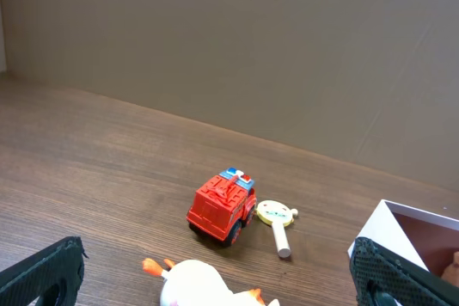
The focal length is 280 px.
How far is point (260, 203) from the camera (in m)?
0.406
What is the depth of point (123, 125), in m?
0.532
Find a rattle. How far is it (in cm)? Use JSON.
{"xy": [278, 219], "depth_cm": 37.9}
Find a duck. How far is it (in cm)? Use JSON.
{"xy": [193, 284], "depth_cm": 23.5}
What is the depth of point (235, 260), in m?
0.315
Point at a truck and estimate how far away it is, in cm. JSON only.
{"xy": [223, 208], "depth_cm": 29.5}
